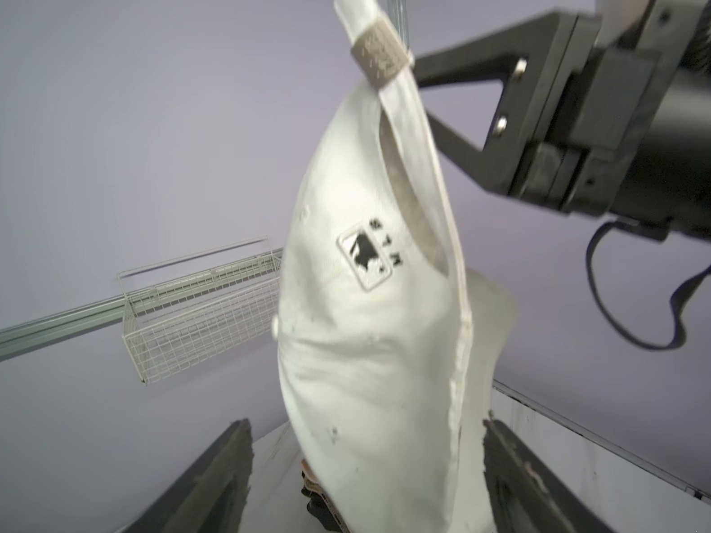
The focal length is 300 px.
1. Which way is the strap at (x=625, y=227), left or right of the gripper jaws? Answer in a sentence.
In this image, the strap at (x=625, y=227) sits on the gripper's right.
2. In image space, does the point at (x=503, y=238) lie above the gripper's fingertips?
Yes.
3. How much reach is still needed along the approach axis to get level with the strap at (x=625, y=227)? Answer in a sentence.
The forward offset of the strap at (x=625, y=227) from the gripper's fingertips along the approach axis is 6.6 centimetres.
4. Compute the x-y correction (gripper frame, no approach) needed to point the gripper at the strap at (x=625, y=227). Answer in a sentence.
The gripper should go 11.4 centimetres to the right and 4.1 centimetres up.
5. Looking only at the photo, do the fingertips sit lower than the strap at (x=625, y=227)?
Yes.
